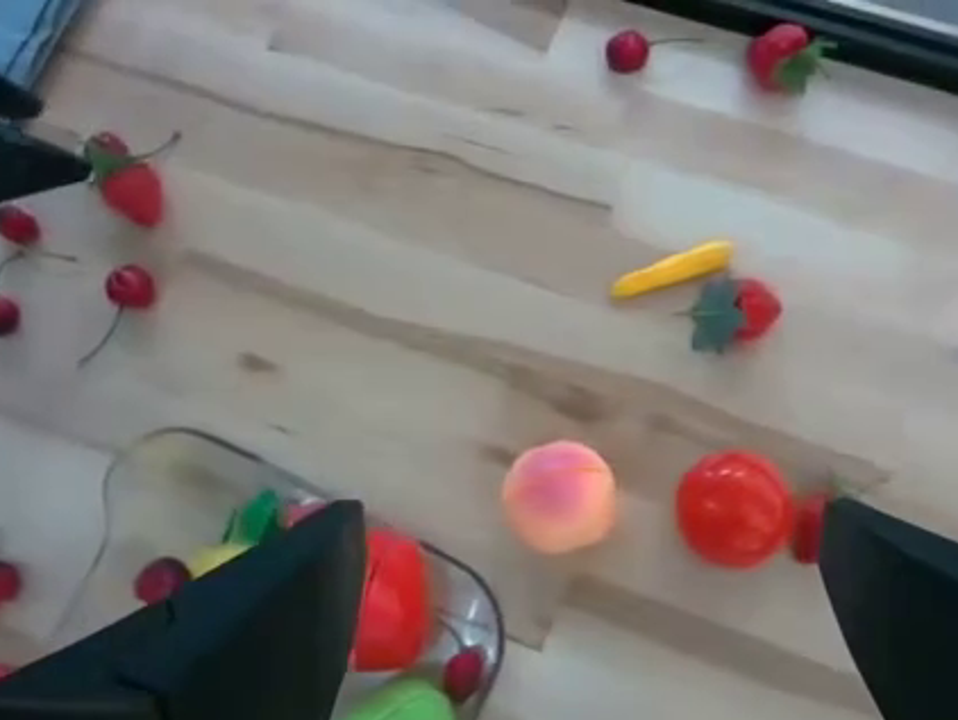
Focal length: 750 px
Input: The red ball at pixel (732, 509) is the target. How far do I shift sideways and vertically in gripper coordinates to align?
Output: Right by 3 inches, down by 4 inches.
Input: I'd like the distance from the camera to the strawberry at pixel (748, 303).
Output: Roughly 14 inches.
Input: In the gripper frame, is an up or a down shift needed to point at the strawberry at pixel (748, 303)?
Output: Down.
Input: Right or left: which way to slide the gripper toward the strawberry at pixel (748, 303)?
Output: Right.
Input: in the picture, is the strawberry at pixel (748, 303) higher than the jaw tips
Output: Yes.
